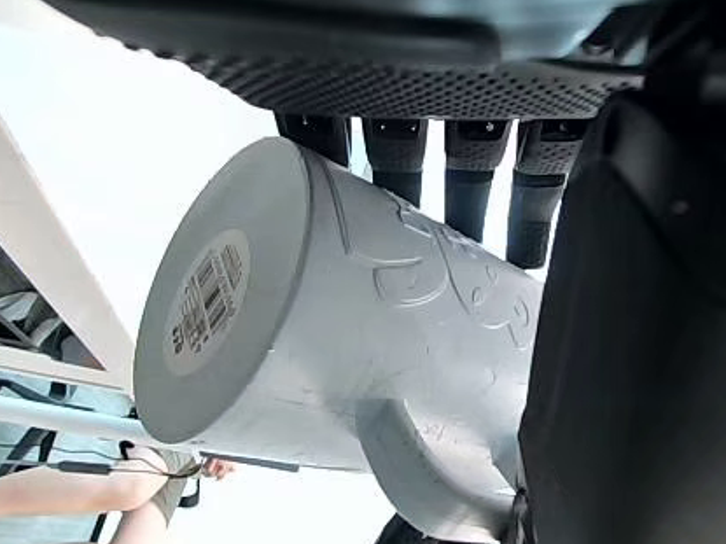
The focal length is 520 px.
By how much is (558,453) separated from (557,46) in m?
0.049

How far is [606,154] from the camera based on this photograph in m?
0.050

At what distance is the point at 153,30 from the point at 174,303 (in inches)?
2.88

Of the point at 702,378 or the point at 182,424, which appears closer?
the point at 702,378

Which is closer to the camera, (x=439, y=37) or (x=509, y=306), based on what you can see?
(x=439, y=37)

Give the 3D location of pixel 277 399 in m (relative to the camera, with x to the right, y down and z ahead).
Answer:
(-0.015, 0.022, 0.095)

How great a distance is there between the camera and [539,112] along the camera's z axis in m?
0.078

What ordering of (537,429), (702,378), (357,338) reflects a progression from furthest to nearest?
(357,338) > (537,429) > (702,378)

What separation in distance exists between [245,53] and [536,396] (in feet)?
0.187

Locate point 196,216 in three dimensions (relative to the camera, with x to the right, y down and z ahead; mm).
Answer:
(-38, -13, 127)

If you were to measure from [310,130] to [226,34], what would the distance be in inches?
2.55

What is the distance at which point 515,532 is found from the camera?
84mm

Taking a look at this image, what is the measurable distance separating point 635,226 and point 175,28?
51 mm

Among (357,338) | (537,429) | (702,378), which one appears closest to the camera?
(702,378)

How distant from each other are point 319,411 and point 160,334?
0.146 ft

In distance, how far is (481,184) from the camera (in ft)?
0.428

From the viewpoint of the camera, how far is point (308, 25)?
0.055 m

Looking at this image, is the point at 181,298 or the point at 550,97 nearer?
the point at 550,97

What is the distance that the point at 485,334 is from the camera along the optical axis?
11.4 centimetres

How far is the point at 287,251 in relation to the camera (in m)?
0.095

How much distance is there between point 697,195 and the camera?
41mm

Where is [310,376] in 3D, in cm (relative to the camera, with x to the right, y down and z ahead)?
(-0.9, 1.9, 9.5)

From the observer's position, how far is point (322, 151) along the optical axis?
12.9 centimetres
